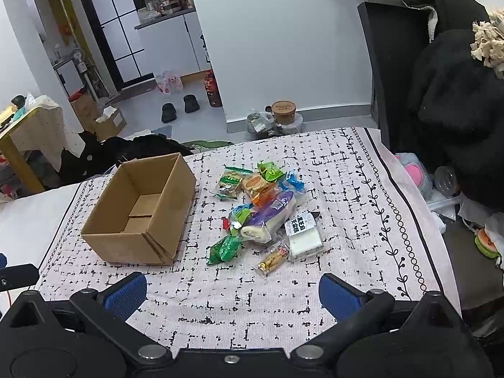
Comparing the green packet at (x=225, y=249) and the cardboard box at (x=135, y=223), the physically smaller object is the green packet.
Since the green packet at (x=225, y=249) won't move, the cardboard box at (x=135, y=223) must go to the right in the image to meet it.
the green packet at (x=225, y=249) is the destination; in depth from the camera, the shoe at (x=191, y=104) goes closer
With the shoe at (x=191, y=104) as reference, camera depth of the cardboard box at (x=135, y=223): closer.
